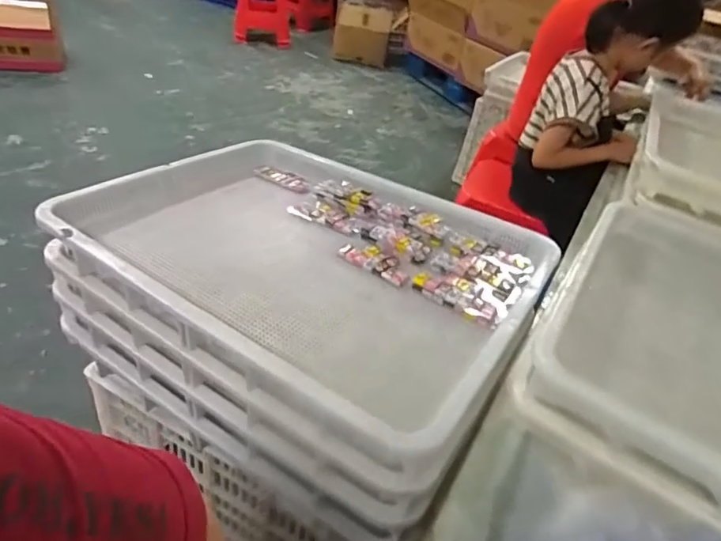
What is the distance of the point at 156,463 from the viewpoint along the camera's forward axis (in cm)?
29.1

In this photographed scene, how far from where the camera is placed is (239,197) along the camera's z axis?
919 millimetres

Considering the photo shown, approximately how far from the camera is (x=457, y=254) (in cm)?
79.7

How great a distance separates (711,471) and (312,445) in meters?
0.397

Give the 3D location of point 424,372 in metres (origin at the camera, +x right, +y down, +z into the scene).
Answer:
(0.081, 0.129, 0.649)

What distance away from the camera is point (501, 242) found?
814 millimetres

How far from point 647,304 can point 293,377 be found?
529 mm

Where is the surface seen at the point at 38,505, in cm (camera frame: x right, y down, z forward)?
(-12.5, 9.1, 19.9)

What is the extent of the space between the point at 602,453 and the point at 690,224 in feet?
1.678

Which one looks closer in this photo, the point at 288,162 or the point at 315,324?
the point at 315,324

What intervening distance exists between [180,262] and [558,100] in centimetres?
107.4

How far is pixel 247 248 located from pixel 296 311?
5.86 inches

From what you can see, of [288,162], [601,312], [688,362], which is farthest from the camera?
[288,162]

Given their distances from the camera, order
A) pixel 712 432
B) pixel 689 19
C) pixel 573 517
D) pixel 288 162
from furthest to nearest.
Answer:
pixel 689 19, pixel 288 162, pixel 712 432, pixel 573 517

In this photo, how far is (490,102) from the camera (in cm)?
258.0

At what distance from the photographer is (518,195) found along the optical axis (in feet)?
4.996

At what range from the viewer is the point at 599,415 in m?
0.535

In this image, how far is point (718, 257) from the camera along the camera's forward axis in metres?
0.812

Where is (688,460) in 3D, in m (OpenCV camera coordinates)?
(0.314, 0.182, 0.492)

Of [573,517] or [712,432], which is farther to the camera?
[712,432]

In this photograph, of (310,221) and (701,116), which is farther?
(701,116)

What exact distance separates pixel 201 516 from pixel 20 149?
108.22 inches

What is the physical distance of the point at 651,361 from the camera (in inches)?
25.64
